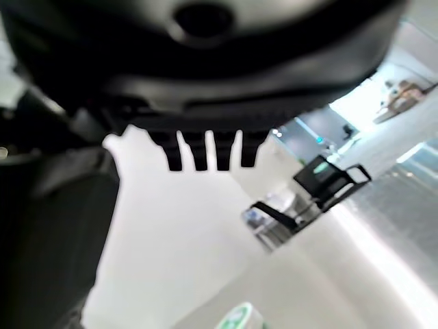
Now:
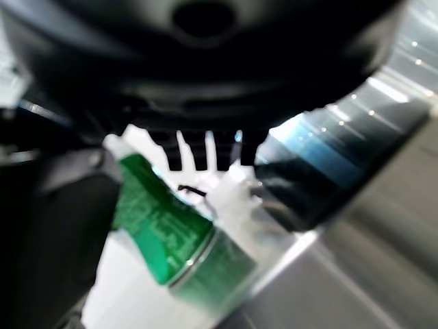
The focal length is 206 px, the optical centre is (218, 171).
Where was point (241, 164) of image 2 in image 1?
on the gripper
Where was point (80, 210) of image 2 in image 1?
on the gripper
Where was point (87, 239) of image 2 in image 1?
on the gripper
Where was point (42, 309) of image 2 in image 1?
on the gripper
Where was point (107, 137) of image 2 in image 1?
on the gripper
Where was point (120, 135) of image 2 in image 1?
on the gripper
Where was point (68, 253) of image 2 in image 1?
on the gripper
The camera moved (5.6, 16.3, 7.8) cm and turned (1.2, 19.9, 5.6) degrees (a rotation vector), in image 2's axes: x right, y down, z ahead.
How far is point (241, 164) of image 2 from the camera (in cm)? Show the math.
Same point in image 1: it moves with the camera, so can't triangulate
Depth by eye ≈ 12.3 cm
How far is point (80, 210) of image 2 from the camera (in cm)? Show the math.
Same point in image 1: it moves with the camera, so can't triangulate
Depth by eye ≈ 6.5 cm
